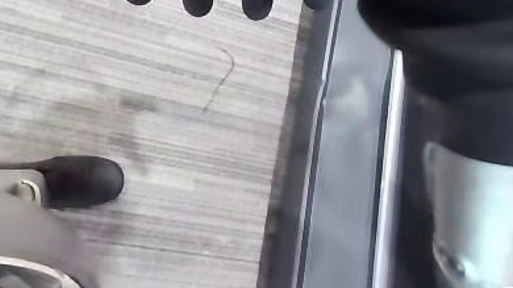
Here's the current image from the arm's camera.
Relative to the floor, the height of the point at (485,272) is 0.536 meters.
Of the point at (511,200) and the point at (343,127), the point at (343,127) is lower.
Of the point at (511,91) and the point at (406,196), the point at (511,91) is higher.
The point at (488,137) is 0.552 meters above the floor.
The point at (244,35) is 0.000 meters above the floor.
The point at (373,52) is 0.135 meters above the floor.
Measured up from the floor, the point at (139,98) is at 0.000 meters.
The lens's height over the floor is 0.607 meters.
